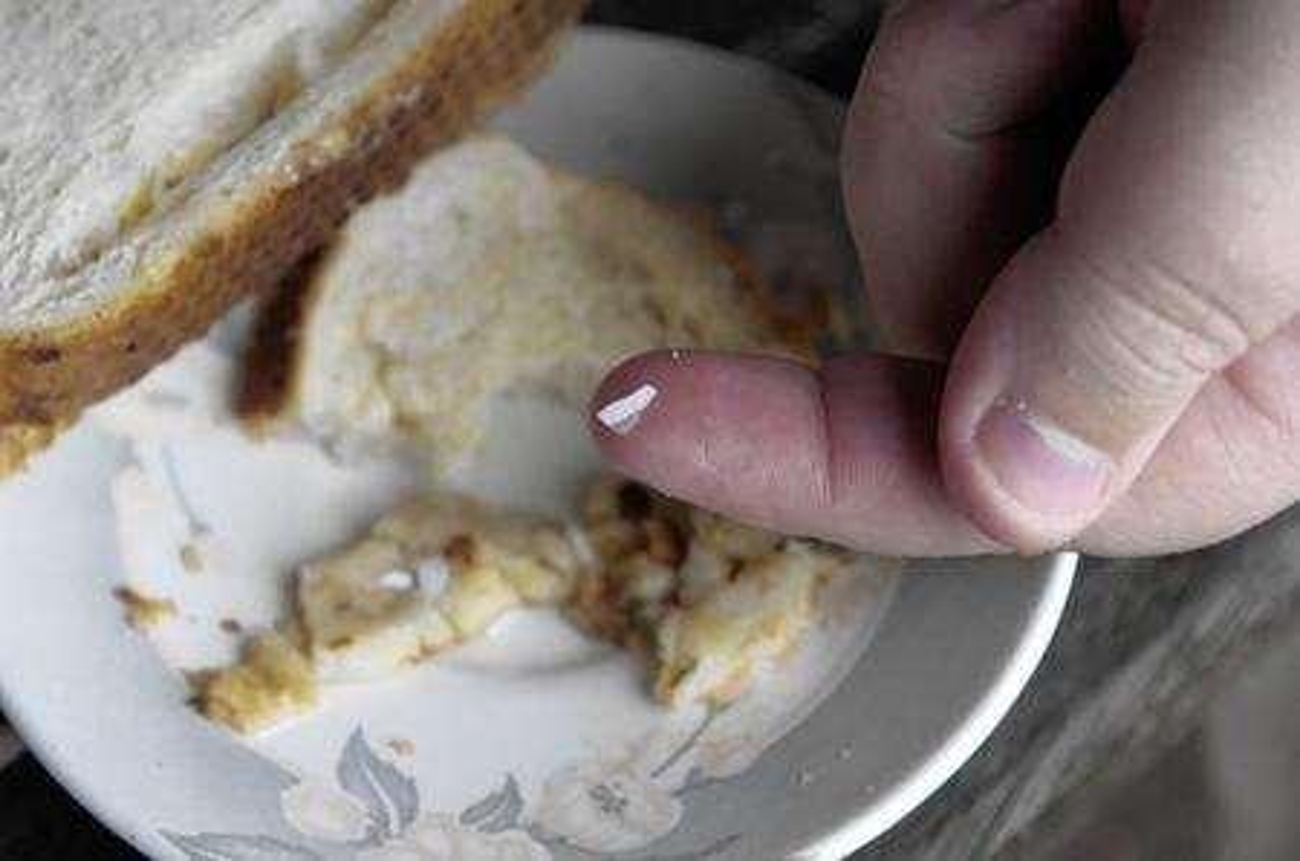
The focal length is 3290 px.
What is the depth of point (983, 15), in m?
0.466
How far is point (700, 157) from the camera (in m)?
0.524
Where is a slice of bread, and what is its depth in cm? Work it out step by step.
Pixel: (486, 304)
Endpoints: (255, 356), (735, 252)
Apparent span = √((735 - 255)² + (356 - 252)²) = 491 px
True span ≈ 7.5 cm
Depth = focal length × true span / apparent span = 3290 × 7.5 / 491 = 50.3 cm
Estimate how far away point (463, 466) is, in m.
0.493
